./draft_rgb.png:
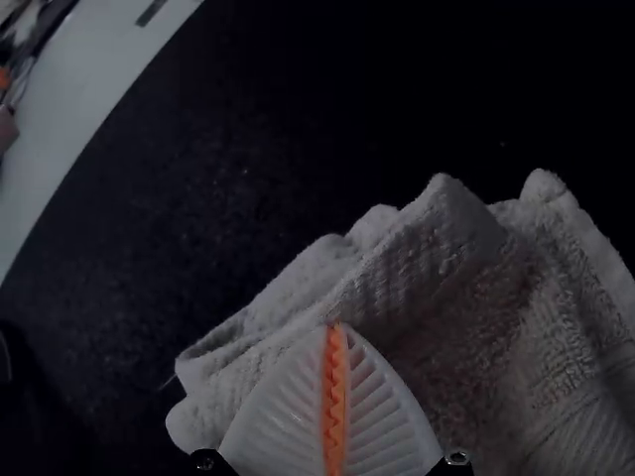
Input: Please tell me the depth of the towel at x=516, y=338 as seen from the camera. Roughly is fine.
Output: 13 centimeters from the camera.
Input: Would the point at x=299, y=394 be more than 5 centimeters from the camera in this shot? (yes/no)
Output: Yes.
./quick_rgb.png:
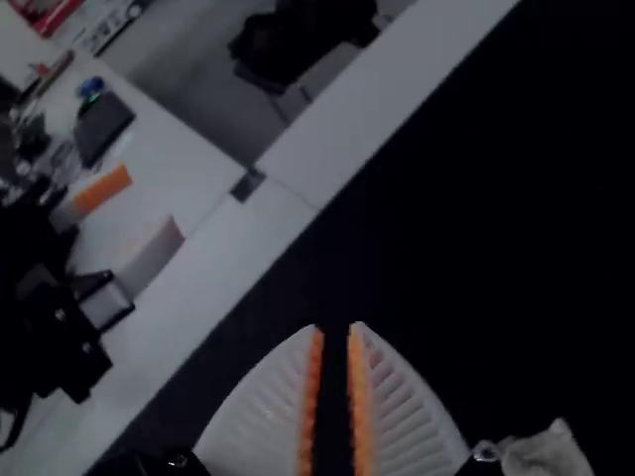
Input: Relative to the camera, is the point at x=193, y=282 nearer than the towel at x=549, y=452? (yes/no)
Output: No.
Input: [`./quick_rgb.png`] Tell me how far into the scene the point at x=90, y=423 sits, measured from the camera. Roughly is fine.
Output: I'd say 62 centimeters.
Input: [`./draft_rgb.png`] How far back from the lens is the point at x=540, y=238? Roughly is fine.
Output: Approximately 14 centimeters.
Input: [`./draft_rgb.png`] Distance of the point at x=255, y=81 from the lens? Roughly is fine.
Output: About 29 centimeters from the camera.
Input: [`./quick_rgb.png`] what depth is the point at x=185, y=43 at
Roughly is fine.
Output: The camera is 222 centimeters from the point at x=185, y=43.
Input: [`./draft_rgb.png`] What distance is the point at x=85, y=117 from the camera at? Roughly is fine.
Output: Estimated at 47 centimeters.
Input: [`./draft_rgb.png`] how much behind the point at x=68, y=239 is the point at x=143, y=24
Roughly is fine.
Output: Something like 16 centimeters.
